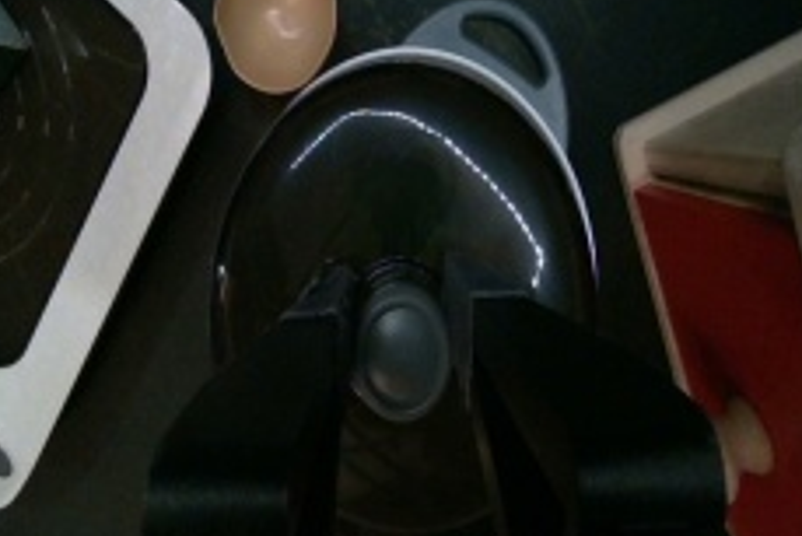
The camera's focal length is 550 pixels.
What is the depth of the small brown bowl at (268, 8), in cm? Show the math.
Real size ≈ 4.3 cm
Edges: (215, 8), (334, 8)
Size in pixels = 334 − 215 = 119 px
Depth = focal length × real size / size in pixels = 550 × 4.3 / 119 = 19.9 cm
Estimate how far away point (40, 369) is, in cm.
21.3
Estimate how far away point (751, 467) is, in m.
0.17
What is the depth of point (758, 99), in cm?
18.9
